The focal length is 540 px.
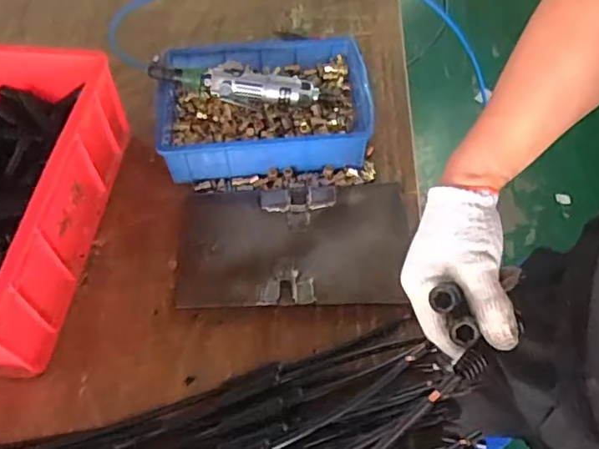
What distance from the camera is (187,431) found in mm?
570

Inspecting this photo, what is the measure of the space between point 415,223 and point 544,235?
1049mm

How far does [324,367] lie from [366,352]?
0.052m

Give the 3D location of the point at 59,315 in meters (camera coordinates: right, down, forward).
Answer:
(-0.292, 0.111, 0.659)

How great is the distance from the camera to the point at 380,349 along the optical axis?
0.622 meters

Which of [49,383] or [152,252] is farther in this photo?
[152,252]

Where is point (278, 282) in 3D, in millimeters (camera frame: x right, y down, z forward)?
(-26, 72, 672)

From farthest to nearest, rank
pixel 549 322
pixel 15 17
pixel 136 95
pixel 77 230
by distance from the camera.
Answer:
pixel 15 17 > pixel 136 95 > pixel 77 230 > pixel 549 322

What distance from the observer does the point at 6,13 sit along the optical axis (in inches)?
43.57

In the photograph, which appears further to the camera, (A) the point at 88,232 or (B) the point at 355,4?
(B) the point at 355,4

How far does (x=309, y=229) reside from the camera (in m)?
0.720

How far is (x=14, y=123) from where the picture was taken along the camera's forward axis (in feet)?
2.518

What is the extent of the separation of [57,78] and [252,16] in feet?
1.387

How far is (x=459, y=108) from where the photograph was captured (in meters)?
2.010

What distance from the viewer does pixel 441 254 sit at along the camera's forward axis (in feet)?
1.436

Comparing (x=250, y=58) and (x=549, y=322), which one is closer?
(x=549, y=322)

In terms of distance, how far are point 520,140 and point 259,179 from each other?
40.4cm

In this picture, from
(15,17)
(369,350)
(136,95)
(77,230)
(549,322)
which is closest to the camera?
(549,322)

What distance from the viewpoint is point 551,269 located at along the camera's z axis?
1.979ft

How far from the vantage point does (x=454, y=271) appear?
0.430 m

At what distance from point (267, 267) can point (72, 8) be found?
0.783m

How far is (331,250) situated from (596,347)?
36.2 centimetres

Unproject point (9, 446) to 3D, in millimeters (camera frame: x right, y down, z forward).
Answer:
(-315, 241, 588)
